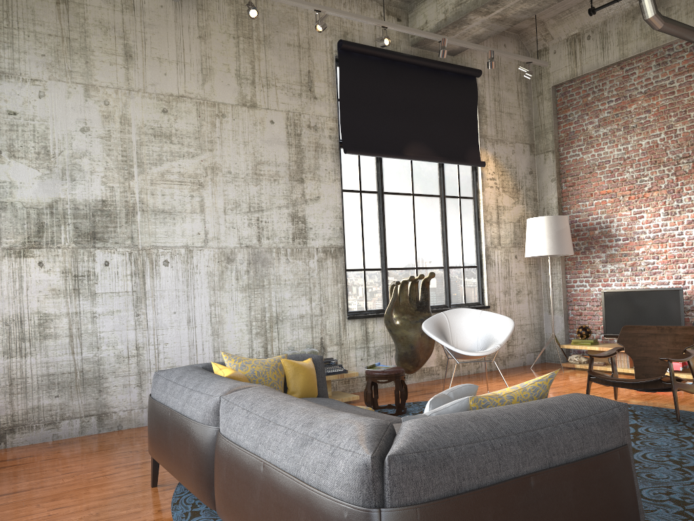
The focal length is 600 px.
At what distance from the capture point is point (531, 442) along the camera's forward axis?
6.95 feet

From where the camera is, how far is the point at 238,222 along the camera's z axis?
6.91m

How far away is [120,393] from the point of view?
6.13 meters

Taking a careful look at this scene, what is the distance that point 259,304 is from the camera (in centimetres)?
701

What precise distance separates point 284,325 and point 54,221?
2715 millimetres

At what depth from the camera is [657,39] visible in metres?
7.99

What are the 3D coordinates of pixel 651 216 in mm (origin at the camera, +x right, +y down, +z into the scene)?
(4179, -875, 8241)

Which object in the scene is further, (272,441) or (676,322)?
(676,322)

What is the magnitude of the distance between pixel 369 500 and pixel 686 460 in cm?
341

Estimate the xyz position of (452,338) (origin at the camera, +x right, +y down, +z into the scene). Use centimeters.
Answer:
(124, 68, 705)

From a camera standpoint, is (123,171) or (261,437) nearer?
(261,437)

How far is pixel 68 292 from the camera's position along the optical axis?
5908 millimetres

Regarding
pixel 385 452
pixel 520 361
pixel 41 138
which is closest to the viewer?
pixel 385 452

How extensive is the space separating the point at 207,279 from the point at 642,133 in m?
6.21

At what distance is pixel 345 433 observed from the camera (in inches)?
81.8

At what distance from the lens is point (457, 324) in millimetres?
7095

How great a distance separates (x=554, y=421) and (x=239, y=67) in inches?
235

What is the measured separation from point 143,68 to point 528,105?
6085mm

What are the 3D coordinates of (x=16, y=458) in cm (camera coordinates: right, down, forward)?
(-285, 154, 519)

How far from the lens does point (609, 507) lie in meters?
2.23

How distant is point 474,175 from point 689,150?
282 centimetres

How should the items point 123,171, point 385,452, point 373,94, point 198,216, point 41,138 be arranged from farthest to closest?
point 373,94
point 198,216
point 123,171
point 41,138
point 385,452

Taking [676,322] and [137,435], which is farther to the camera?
[676,322]
